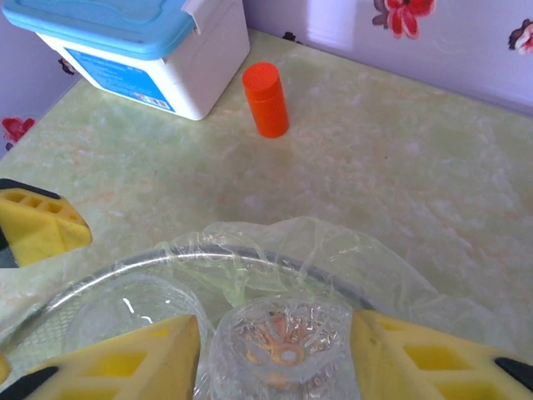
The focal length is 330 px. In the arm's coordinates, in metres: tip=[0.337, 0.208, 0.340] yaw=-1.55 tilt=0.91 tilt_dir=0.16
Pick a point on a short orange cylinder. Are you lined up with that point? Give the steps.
Short orange cylinder: at (261, 81)
Going straight down, the gripper lands at: (323, 352)
Offset right in the picture ≈ -0.047 m
Offset up in the picture ≈ 0.324 m
Picture right, in the arm's axes = (cos(yaw), sin(yaw)) = (cos(-1.55), sin(-1.55)) = (0.021, -1.000)
Picture up, in the arm's axes = (-sin(yaw), cos(yaw)) = (1.000, 0.021)
Move = offset right * picture right + offset up * picture up = -0.047 * (0.021, -1.000) + 0.324 * (1.000, 0.021) = (0.323, 0.054) m
Goal = tip + move = (0.337, 0.208) + (0.323, 0.054) = (0.660, 0.262) m
Length of the move = sqrt(0.323^2 + 0.054^2) = 0.327 m
Lined up (within 0.02 m)? 0.327 >= 0.02, so no
